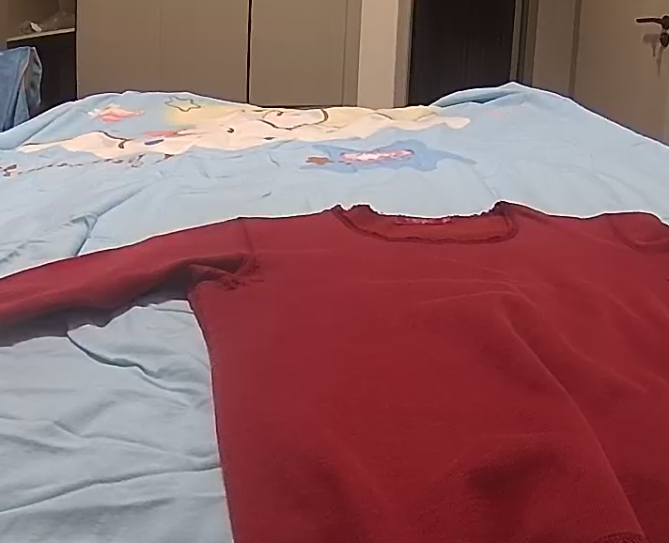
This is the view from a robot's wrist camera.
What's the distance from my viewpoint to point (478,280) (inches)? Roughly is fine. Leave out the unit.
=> 20
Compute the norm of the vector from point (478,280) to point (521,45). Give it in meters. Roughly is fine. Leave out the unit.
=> 4.42
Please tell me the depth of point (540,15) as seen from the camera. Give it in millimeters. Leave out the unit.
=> 4176
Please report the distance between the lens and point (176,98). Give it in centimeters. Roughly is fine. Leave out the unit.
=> 195
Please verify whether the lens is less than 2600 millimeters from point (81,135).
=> yes
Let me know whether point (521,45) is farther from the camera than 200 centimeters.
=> yes
